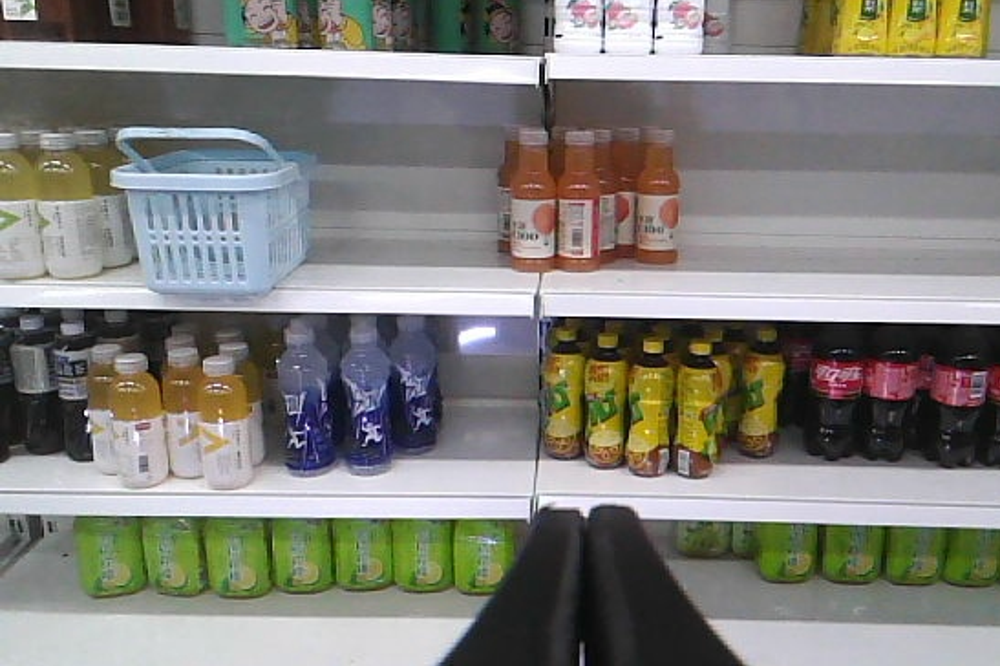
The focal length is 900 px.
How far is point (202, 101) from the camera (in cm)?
143.4
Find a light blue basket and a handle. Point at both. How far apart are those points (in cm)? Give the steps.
Light blue basket: at (216, 214), depth ≈ 107.5 cm
Handle: at (136, 132), depth ≈ 104.9 cm
Difference across the image ≈ 12.2 cm
Depth difference = 107.5 - 104.9 = 2.6 cm
Distance = √(difference across the image² + depth difference²) = √(12.2² + 2.6²) = 12.5 cm
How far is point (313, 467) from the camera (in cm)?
130.7
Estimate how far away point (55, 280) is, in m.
1.168
